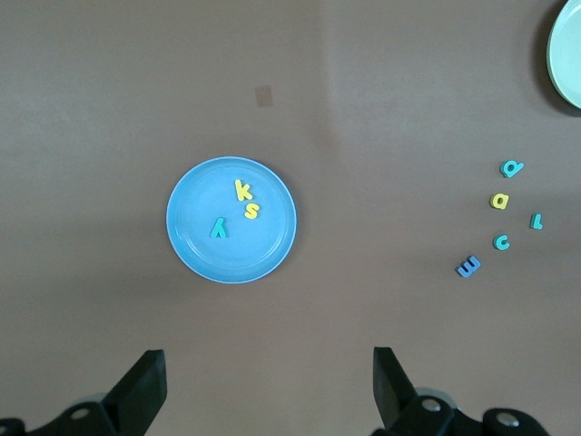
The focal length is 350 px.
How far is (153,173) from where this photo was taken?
54.2cm

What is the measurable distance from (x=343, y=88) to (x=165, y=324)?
1.570ft

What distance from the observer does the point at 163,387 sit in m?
0.151

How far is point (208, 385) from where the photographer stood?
24.18 inches

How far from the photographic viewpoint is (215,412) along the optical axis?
2.052 ft

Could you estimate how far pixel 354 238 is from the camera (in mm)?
582

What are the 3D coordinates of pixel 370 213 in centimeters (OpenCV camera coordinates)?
(12.7, -1.5, 57.5)

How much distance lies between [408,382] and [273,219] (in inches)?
17.73

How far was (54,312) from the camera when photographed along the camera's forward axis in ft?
1.880

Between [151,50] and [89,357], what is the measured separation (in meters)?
0.506

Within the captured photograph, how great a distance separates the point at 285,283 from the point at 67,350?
384 millimetres

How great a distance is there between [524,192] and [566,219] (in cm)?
9.3

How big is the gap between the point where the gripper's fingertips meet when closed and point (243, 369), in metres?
0.495

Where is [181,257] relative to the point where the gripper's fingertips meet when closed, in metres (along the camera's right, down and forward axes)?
(-0.164, -0.007, 0.381)

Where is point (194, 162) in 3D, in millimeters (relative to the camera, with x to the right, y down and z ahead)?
(-152, -92, 543)

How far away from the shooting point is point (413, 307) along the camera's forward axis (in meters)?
0.611

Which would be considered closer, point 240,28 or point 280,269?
point 240,28

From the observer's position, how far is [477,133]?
561 mm

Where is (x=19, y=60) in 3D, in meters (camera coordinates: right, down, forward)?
(-0.393, -0.232, 0.501)

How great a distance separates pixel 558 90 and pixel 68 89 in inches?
29.05

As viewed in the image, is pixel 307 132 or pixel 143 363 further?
pixel 307 132

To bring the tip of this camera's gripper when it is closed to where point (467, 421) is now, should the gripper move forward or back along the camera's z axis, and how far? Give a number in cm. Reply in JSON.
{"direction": "back", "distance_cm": 6.0}

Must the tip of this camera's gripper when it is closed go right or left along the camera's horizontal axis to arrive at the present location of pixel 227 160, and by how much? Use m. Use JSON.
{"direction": "left", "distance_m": 0.088}

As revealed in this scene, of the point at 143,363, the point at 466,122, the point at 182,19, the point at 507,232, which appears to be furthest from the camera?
the point at 507,232

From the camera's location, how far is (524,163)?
0.574m

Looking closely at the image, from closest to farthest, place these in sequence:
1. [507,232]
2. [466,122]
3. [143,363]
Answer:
[143,363] → [466,122] → [507,232]
